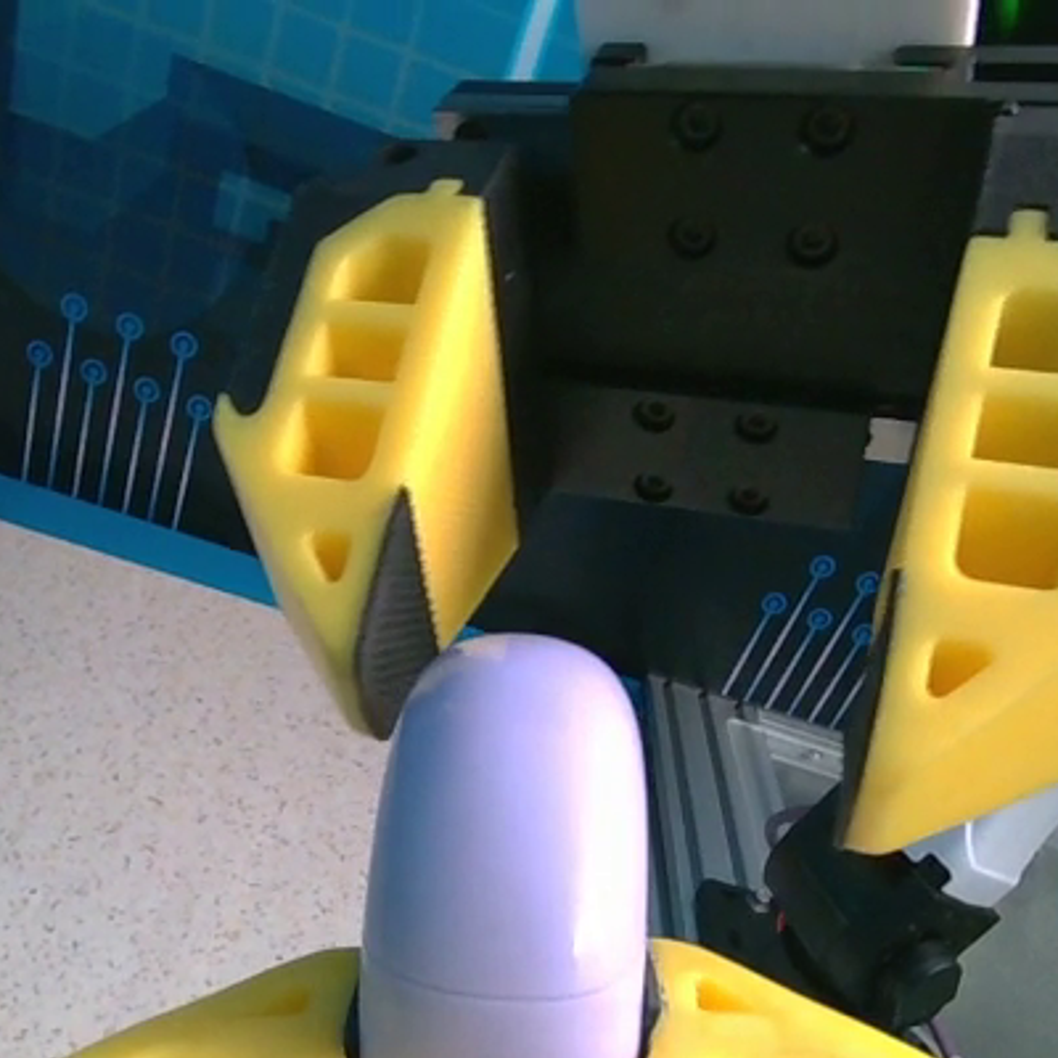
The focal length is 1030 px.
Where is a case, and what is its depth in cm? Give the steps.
Position in the image: (506, 924)
Edge pixels: (364, 934), (647, 954)
Span in pixels = sqrt((647 - 364)^2 + (954 - 934)^2) = 284 px
Physical span: about 1.9 cm
Depth = focal length * physical span / span in pixels = 1030 * 1.9 / 284 = 6.9 cm
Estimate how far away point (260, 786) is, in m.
0.551
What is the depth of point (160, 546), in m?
0.719
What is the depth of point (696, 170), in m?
0.135
